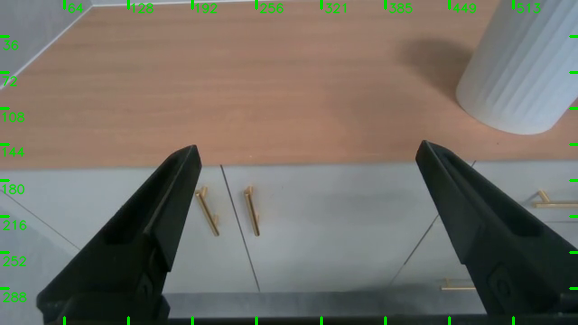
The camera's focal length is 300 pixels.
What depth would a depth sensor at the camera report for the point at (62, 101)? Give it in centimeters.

51.6 cm

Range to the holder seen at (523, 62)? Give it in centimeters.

38.4 cm

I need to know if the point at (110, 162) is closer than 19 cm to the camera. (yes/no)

no

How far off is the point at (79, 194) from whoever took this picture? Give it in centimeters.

50.1 cm

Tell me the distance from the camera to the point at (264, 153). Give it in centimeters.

42.2 cm

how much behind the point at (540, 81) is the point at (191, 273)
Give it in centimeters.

48.9 cm

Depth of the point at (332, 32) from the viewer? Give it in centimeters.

68.9 cm

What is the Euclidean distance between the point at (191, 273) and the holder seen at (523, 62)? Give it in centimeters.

90.4 cm

